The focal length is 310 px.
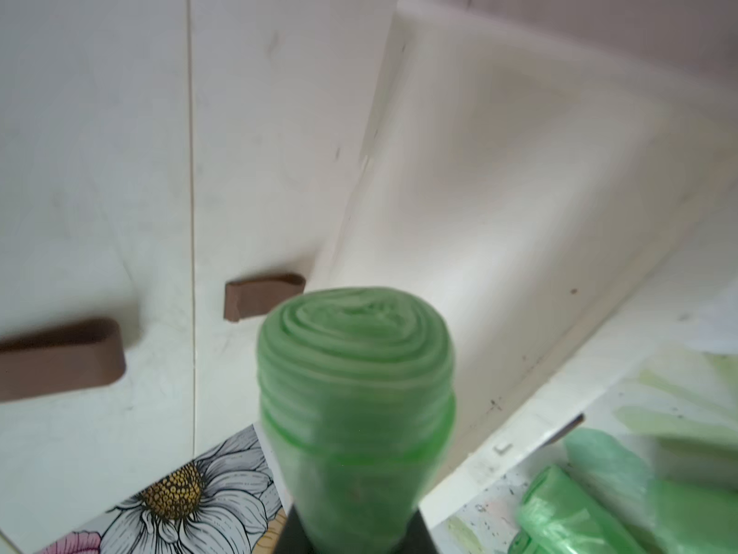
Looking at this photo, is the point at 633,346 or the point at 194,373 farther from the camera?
the point at 194,373

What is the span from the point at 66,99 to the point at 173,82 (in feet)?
0.077

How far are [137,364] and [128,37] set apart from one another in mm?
104

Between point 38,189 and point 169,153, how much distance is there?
0.031m

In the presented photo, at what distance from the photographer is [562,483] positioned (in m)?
0.178

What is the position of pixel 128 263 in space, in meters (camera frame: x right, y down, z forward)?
(-0.077, -0.004, 0.095)

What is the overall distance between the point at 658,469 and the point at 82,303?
0.852 ft

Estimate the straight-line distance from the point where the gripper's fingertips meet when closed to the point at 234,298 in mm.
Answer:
82

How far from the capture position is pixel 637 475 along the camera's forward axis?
168 mm

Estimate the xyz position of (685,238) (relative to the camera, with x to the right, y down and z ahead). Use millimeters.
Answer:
(82, -9, 87)

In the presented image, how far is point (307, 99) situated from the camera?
112 millimetres

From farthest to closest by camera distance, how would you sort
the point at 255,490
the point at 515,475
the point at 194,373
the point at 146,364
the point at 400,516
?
the point at 255,490
the point at 515,475
the point at 194,373
the point at 146,364
the point at 400,516

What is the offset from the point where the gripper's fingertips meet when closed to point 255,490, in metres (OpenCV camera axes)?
(-0.203, 0.307, 0.445)

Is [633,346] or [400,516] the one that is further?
[633,346]

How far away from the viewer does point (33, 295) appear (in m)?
0.080

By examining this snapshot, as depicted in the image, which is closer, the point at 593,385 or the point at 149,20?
the point at 149,20

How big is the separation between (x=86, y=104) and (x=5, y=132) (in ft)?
0.054

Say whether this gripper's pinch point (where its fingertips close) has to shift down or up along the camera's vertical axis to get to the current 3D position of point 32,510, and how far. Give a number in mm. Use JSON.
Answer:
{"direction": "down", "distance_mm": 37}

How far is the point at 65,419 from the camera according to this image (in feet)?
0.351

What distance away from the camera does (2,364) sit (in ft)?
0.259

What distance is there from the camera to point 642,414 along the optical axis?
0.531 ft

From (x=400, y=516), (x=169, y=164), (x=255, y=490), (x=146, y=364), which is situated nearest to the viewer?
(x=400, y=516)

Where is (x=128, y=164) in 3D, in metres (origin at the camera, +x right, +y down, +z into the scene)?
(-0.066, -0.028, 0.082)

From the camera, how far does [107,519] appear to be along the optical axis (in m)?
0.411

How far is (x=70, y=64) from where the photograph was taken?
0.214 feet

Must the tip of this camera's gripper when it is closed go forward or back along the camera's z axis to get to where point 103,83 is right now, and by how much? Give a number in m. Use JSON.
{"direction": "back", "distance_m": 0.023}

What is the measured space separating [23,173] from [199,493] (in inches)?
23.15
